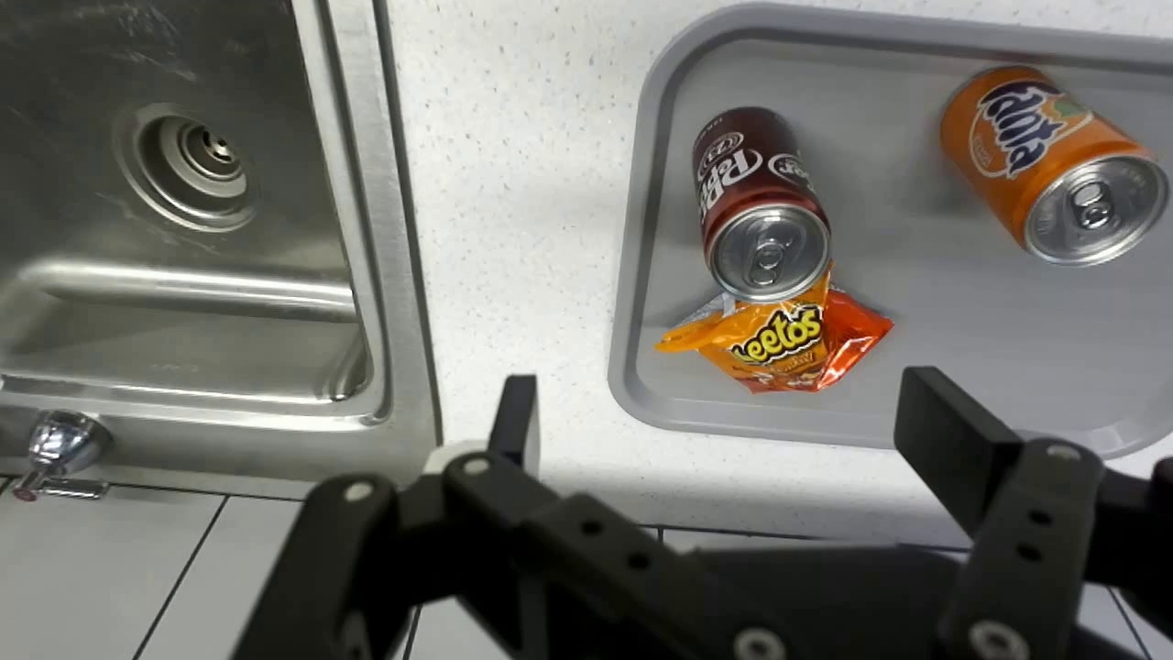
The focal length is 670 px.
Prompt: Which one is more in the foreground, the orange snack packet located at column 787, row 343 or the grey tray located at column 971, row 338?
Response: the orange snack packet

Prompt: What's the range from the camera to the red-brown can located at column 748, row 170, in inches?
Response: about 12 inches

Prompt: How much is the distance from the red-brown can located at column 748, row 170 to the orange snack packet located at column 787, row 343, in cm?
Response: about 12 centimeters

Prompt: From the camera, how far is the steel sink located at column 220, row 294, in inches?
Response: about 24 inches

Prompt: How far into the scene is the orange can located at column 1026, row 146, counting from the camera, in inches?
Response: about 11 inches

